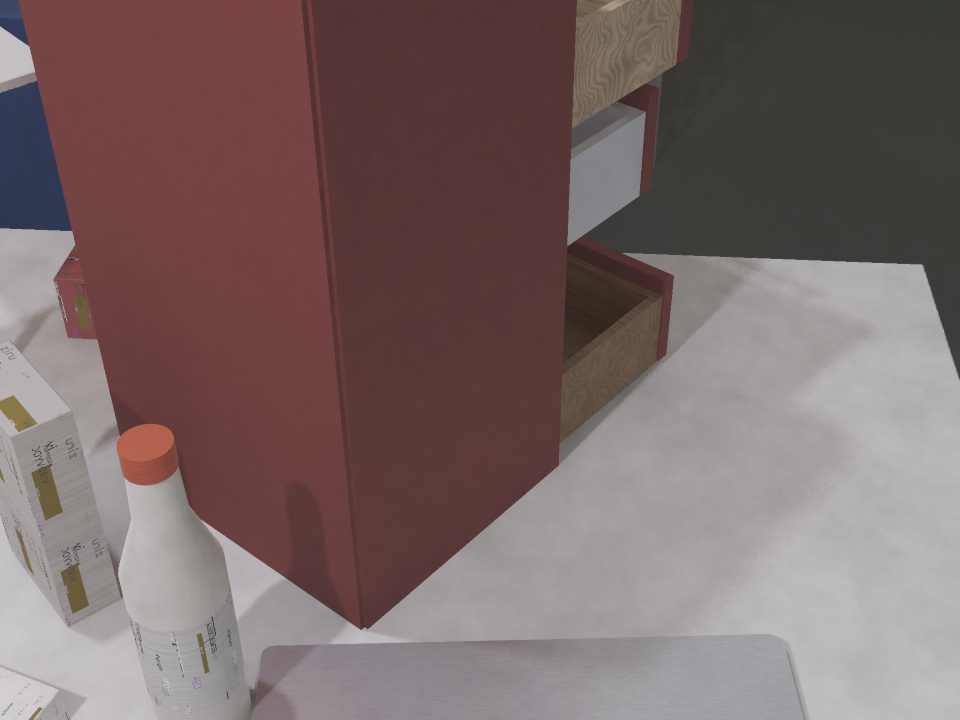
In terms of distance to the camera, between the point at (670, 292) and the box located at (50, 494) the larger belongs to the point at (670, 292).
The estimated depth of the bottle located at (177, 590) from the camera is 735 mm.
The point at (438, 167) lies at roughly 753 mm from the camera.
